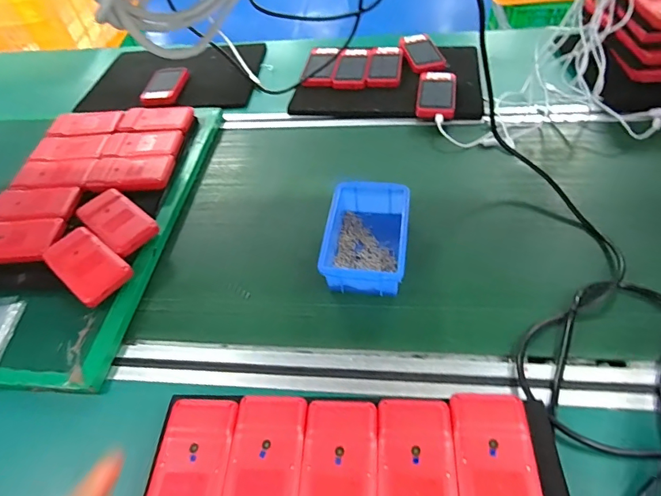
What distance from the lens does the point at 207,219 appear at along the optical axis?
2.048 ft

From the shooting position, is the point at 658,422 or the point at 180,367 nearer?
the point at 658,422

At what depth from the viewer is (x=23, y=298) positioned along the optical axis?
0.557m

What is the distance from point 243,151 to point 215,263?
0.267 m

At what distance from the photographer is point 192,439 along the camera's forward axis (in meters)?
0.399

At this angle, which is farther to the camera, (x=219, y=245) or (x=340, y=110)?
(x=340, y=110)

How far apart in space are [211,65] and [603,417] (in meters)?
0.932

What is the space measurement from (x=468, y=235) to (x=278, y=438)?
340 mm

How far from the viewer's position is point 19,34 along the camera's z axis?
1.299 m

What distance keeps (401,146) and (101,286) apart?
1.596ft

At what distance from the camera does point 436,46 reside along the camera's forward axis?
0.854 metres

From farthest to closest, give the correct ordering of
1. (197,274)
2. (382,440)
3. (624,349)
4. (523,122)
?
1. (523,122)
2. (197,274)
3. (624,349)
4. (382,440)

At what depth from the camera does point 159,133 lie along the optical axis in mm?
711

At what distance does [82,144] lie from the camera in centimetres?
71.5

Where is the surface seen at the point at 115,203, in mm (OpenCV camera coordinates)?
(-306, -67, 614)

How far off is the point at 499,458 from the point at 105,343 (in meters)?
0.427

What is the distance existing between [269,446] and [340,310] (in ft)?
0.600

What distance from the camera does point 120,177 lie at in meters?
0.654

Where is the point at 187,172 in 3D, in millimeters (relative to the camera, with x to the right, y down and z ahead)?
(-227, -124, 678)

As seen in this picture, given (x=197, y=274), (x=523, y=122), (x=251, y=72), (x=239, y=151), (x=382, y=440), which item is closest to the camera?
(x=382, y=440)

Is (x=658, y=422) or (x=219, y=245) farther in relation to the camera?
(x=219, y=245)

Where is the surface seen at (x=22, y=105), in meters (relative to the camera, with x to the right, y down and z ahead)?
(-0.806, -0.377, 1.104)

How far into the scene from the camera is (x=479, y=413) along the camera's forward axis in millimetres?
382
